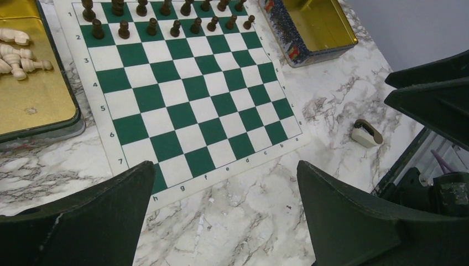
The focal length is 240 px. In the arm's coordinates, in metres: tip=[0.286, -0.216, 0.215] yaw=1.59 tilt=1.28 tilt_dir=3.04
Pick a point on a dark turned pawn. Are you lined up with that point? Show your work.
Dark turned pawn: pixel (152, 24)
Going straight down, the gripper lands at: (171, 201)
Offset right in the picture ≈ -0.059 m
Offset up in the picture ≈ 0.250 m
Picture right, in the arm's axes = (cos(yaw), sin(yaw)) = (cos(1.59), sin(1.59)) = (-0.019, 1.000)
Picture up, in the arm's axes = (-sin(yaw), cos(yaw)) = (-1.000, -0.019)
Move = offset right × picture right + offset up × picture up = -0.059 × (-0.019, 1.000) + 0.250 × (-1.000, -0.019) = (-0.249, -0.064) m
Goal = tip + move = (0.286, -0.216) + (-0.249, -0.064) = (0.037, -0.280) m
Length of the move = √((-0.249)² + (-0.064)²) = 0.257 m
Lined up (within 0.02 m)? 0.257 ≥ 0.02, so no
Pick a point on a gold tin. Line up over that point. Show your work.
Gold tin: pixel (25, 98)
Going straight down, the gripper lands at: (171, 201)
Offset right in the picture ≈ -0.184 m
Offset up in the picture ≈ 0.109 m
Picture right, in the arm's axes = (cos(yaw), sin(yaw)) = (cos(1.59), sin(1.59)) = (-0.019, 1.000)
Picture up, in the arm's axes = (-sin(yaw), cos(yaw)) = (-1.000, -0.019)
Move = offset right × picture right + offset up × picture up = -0.184 × (-0.019, 1.000) + 0.109 × (-1.000, -0.019) = (-0.106, -0.186) m
Goal = tip + move = (0.286, -0.216) + (-0.106, -0.186) = (0.180, -0.402) m
Length of the move = √((-0.106)² + (-0.186)²) = 0.214 m
Already lined up (within 0.02 m)? 0.214 ≥ 0.02, so no
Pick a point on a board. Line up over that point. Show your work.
Board: pixel (196, 112)
Going straight down, the gripper lands at: (171, 201)
Offset right in the picture ≈ 0.023 m
Offset up in the picture ≈ 0.134 m
Picture right, in the arm's axes = (cos(yaw), sin(yaw)) = (cos(1.59), sin(1.59)) = (-0.019, 1.000)
Picture up, in the arm's axes = (-sin(yaw), cos(yaw)) = (-1.000, -0.019)
Move = offset right × picture right + offset up × picture up = 0.023 × (-0.019, 1.000) + 0.134 × (-1.000, -0.019) = (-0.134, 0.020) m
Goal = tip + move = (0.286, -0.216) + (-0.134, 0.020) = (0.152, -0.196) m
Length of the move = √((-0.134)² + 0.020²) = 0.135 m
Already lined up (within 0.02 m)? 0.135 ≥ 0.02, so no
